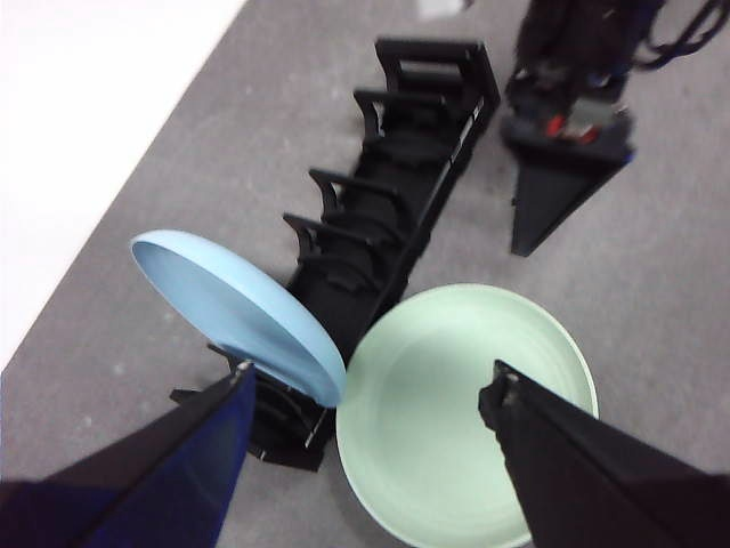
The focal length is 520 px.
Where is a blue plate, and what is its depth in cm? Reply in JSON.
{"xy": [246, 314], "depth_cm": 46.6}
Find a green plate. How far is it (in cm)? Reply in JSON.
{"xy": [422, 459], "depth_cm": 42.0}
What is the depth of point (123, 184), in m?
0.74
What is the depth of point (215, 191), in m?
0.65
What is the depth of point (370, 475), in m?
0.42
